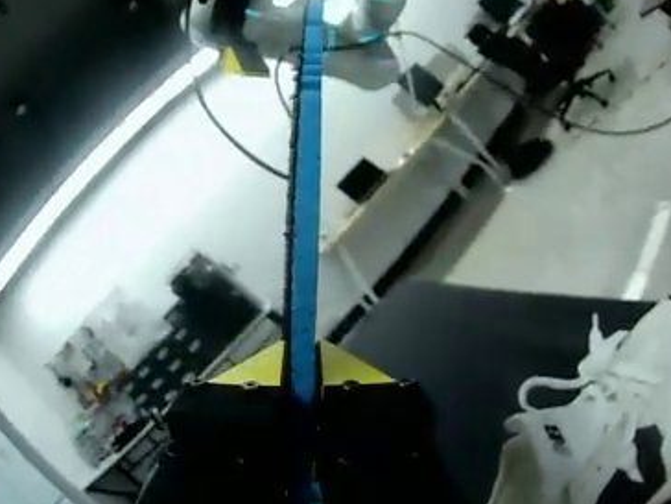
Along the camera's viewing axis, pixel (526, 233) is two hundred thirteen centimetres out.
In the depth comparison of pixel (459, 10) and pixel (612, 71), the closer one is pixel (612, 71).
Straight-line distance, pixel (459, 10) to pixel (607, 133): two hundred forty-seven centimetres.
